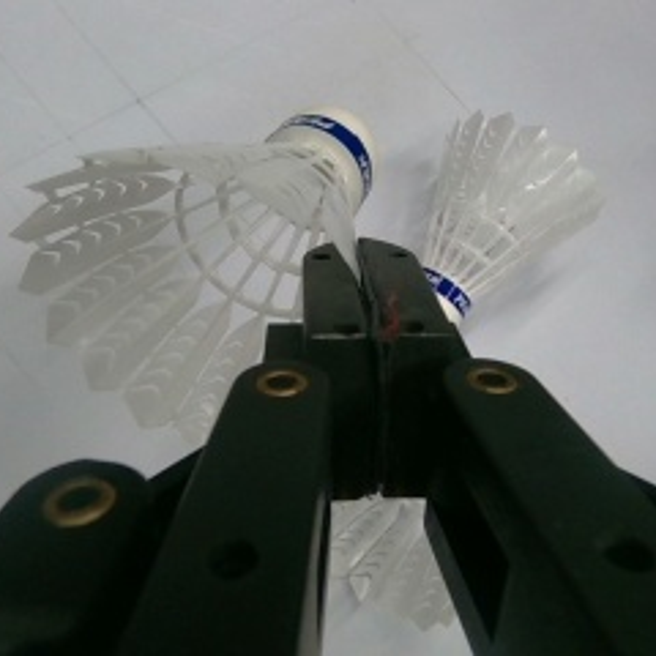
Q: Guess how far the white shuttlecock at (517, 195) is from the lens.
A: 20.1 centimetres.
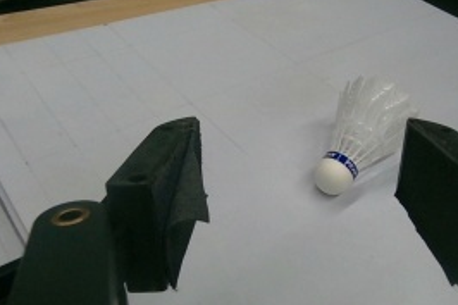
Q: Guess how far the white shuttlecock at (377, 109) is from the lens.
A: 24.5 centimetres.
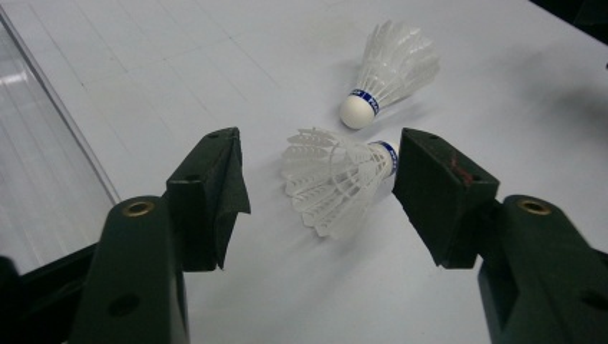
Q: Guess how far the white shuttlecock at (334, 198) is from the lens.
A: 20.2 centimetres.
